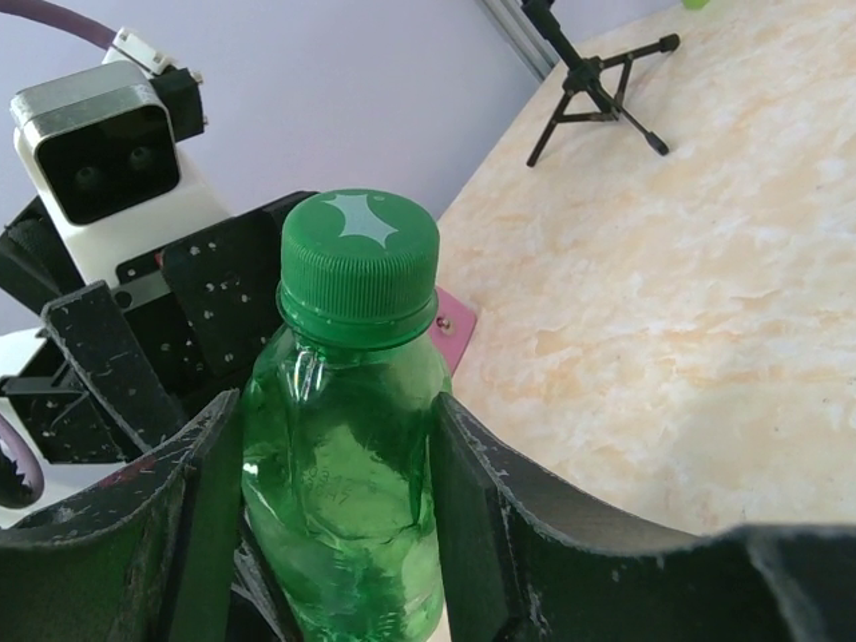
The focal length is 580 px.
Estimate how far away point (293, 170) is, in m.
0.762
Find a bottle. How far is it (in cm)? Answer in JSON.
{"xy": [347, 381], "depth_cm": 12.1}
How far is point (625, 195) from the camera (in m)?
0.514
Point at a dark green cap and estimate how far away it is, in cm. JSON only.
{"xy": [359, 233], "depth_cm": 11.2}
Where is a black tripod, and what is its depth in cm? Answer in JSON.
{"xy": [583, 76], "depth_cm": 56.3}
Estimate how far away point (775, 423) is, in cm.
30.0
